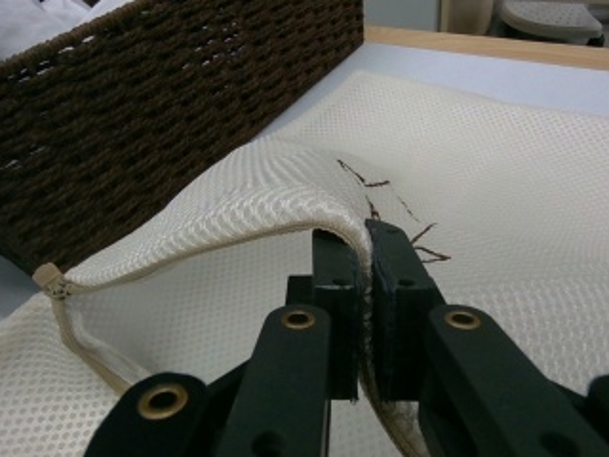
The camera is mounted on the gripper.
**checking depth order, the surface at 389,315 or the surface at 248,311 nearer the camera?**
surface at 389,315

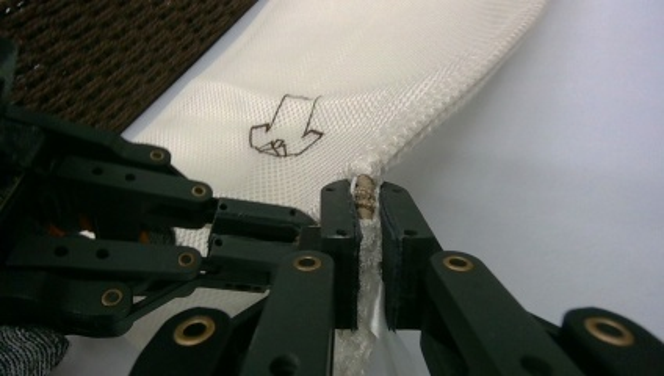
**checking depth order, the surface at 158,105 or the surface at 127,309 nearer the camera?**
surface at 127,309

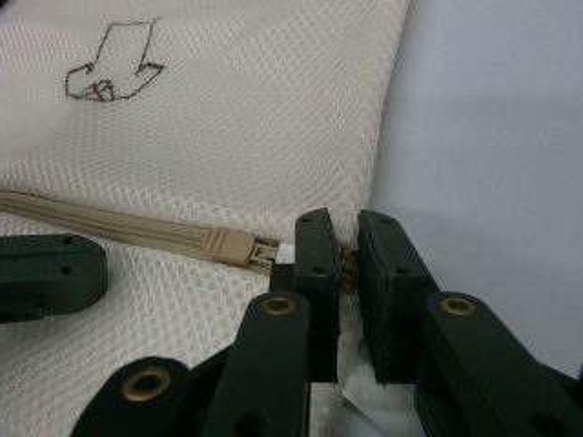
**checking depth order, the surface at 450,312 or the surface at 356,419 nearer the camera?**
surface at 450,312

